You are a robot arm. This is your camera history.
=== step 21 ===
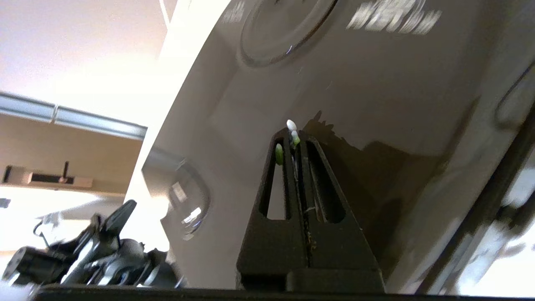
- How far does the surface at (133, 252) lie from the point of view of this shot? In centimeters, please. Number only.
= 48.9
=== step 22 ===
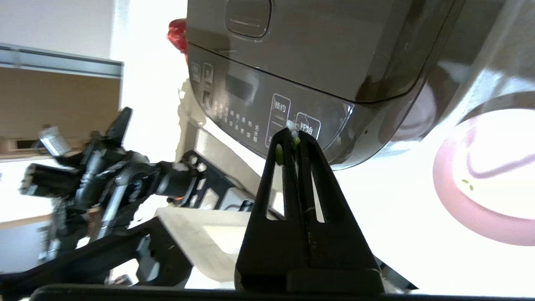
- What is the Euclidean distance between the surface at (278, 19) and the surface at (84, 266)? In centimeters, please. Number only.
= 29.7
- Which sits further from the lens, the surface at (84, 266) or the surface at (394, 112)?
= surface at (84, 266)
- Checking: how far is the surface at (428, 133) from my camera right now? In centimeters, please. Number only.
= 31.0
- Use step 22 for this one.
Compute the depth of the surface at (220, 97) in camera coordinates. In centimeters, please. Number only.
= 25.9
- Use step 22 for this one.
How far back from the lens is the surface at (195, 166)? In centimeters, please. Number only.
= 66.3
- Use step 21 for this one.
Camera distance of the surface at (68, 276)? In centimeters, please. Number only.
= 44.6
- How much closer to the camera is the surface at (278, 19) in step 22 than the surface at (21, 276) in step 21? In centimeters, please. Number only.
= 21.9
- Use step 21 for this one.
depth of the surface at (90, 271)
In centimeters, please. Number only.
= 45.9
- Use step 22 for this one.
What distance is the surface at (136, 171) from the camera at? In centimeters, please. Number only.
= 50.1
